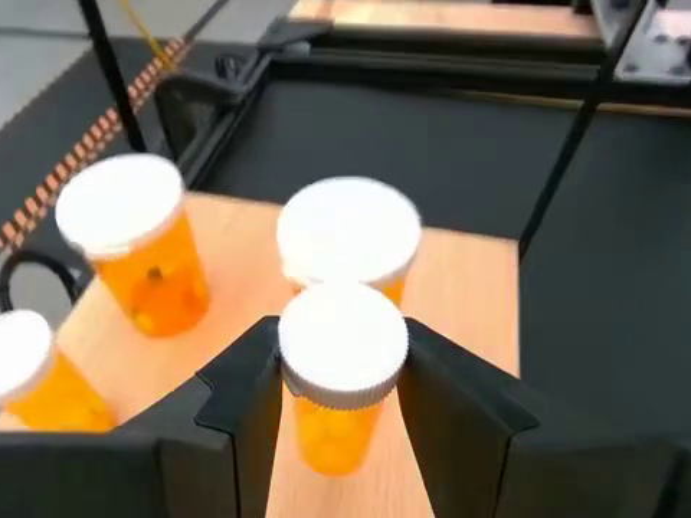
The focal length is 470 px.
the white cap at x=341, y=330 aperture needed (millimeters) = 25
the white cap at x=341, y=330 camera depth (millimeters) = 94
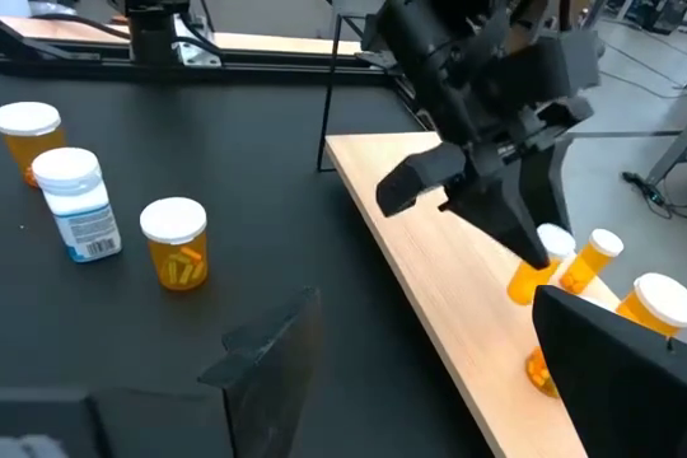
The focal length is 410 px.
the white bottle at x=66, y=167 camera depth (millimeters) = 299
